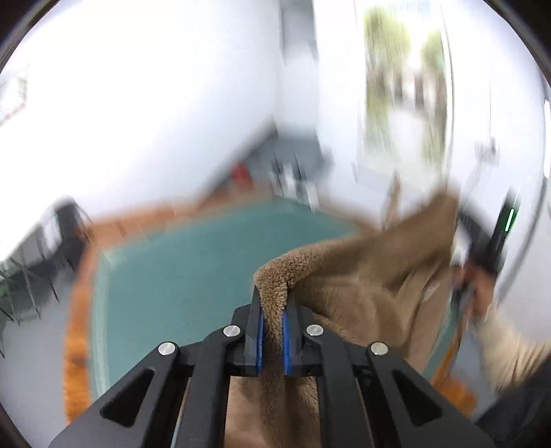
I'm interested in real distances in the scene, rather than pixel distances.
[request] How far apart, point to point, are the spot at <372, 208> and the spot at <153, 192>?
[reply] Straight line: 2.05 m.
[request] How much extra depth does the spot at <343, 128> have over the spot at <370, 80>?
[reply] Just about 0.42 m.
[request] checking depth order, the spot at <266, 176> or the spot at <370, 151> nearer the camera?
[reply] Closer: the spot at <370, 151>
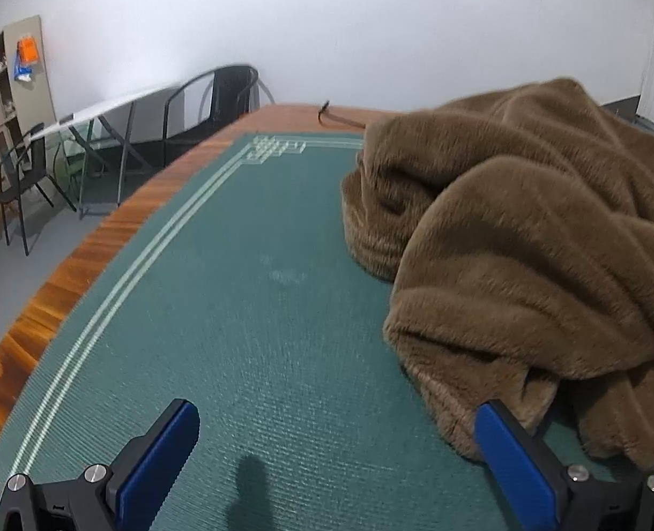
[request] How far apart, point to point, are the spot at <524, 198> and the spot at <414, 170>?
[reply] Straight line: 0.07 m.
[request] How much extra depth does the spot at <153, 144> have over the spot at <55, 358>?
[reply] Just about 1.87 m.
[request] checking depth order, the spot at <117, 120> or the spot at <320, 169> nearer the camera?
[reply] Closer: the spot at <320, 169>
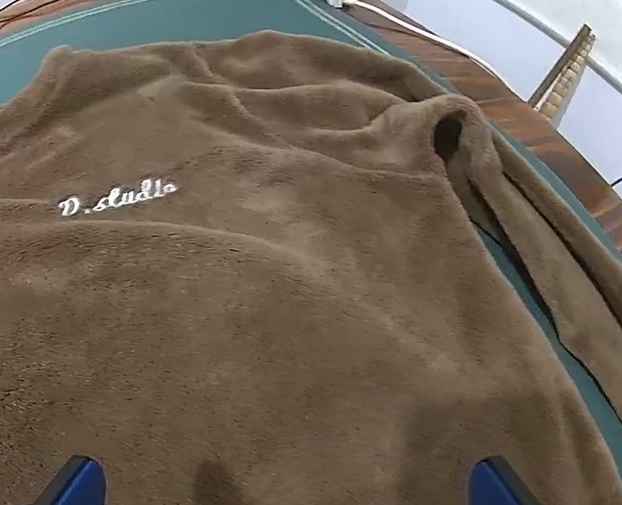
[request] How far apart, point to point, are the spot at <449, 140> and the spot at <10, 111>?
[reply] Straight line: 0.31 m.
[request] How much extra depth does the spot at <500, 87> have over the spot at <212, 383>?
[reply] Just about 0.28 m.
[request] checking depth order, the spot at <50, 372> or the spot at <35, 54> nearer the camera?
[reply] Closer: the spot at <50, 372>
